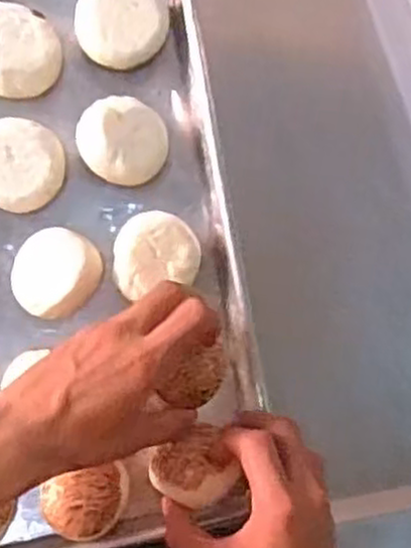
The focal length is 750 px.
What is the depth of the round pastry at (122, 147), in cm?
48.6
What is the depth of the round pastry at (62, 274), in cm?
48.1
